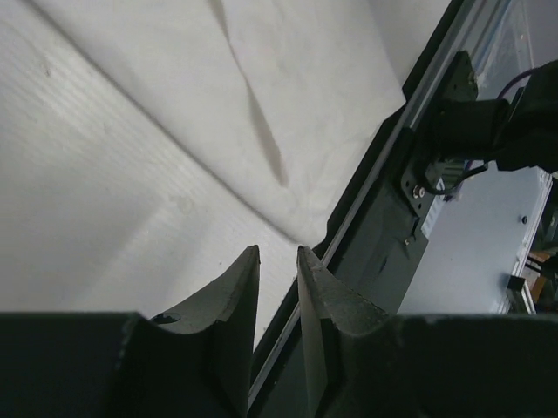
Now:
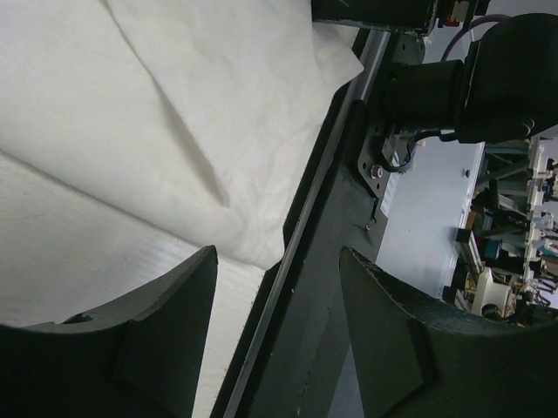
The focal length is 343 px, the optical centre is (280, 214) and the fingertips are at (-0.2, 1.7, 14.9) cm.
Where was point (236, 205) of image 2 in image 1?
[292, 187]
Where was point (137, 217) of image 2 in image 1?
[219, 179]
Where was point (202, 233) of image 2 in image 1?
[264, 202]
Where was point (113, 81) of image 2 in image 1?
[221, 81]
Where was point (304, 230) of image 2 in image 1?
[347, 230]
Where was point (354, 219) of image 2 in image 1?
[394, 232]
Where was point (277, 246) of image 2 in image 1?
[321, 229]
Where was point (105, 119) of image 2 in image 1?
[212, 106]
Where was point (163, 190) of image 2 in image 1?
[241, 163]
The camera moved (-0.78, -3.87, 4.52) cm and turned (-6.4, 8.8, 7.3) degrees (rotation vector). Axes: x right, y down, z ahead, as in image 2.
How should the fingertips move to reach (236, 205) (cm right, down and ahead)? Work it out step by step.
Match in image 1: (292, 187)
Lens distortion: small
With the camera's turn undone = (292, 187) rotated by (6.4, -8.8, -7.3) degrees = (233, 150)
Parallax in y = 150 - 205 = -55 px
Pixels from centre = 150 - 214 = -64 px
Depth = (focal length · move down - pixels from centre · move ahead) / parallax = (343 · (-3.87) - (-64) · 4.52) / (-55) = (-1327.41 - (-289.28)) / (-55) = -1038.13 / (-55) = 18.9 cm
Right of the camera = (x - centre x) · depth / focal length = (236 - 280) · 18.9 / 343 = -2.4 cm
Down from the camera = (y - centre y) · depth / focal length = (205 - 214) · 18.9 / 343 = -0.5 cm
From the fingertips = (right, down, depth) - fingertips = (-2.4, -0.5, 18.9) - (-0.2, 1.7, 14.9) = (-2.2, -2.2, 4.0) cm
Between the fingers? no
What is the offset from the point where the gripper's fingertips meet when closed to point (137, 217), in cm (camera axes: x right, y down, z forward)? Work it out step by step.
Match in image 1: (219, 179)
Lens distortion: small
With the camera's turn undone = (219, 179) rotated by (6.4, -8.8, -7.3) degrees = (154, 149)
Parallax in y = 149 - 217 = -68 px
Pixels from centre = 149 - 214 = -65 px
Depth = (focal length · move down - pixels from centre · move ahead) / parallax = (343 · (-3.87) - (-65) · 4.52) / (-68) = (-1327.41 - (-293.8)) / (-68) = -1033.61 / (-68) = 15.2 cm
Right of the camera = (x - centre x) · depth / focal length = (137 - 280) · 15.2 / 343 = -6.3 cm
Down from the camera = (y - centre y) · depth / focal length = (217 - 214) · 15.2 / 343 = 0.1 cm
From the fingertips = (right, down, depth) - fingertips = (-6.3, 0.1, 15.2) - (-0.2, 1.7, 14.9) = (-6.1, -1.6, 0.3) cm
Between the fingers? no
